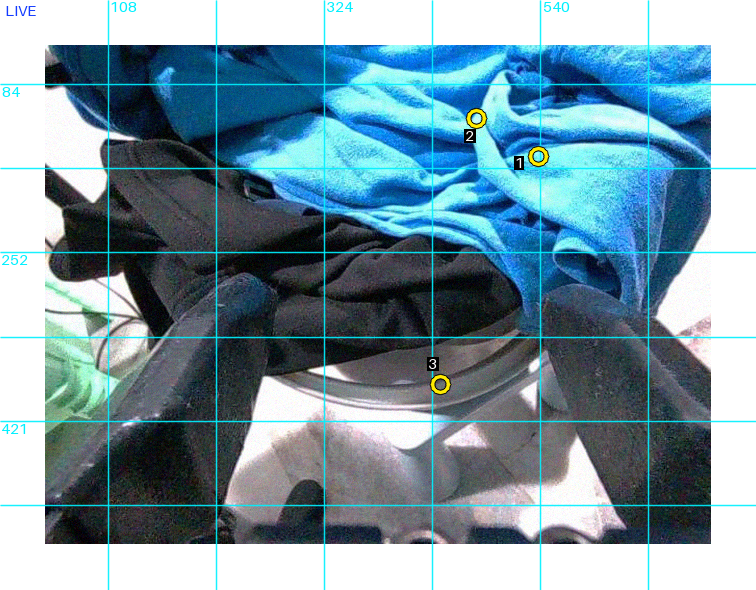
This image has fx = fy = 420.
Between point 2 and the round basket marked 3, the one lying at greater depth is the round basket marked 3.
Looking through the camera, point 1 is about 0.149 metres away.
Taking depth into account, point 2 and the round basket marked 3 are 0.146 metres apart.
